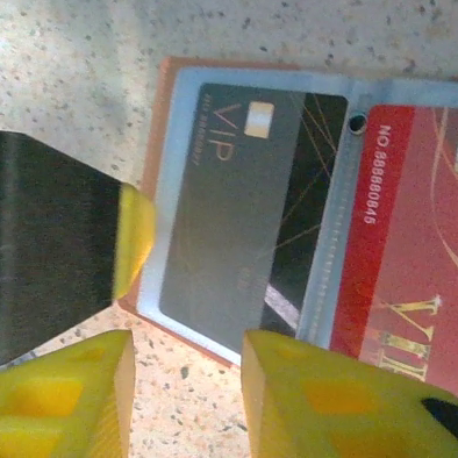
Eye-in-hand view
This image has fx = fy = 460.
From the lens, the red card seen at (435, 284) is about 0.115 meters away.
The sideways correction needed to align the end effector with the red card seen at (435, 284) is 0.063 meters right.
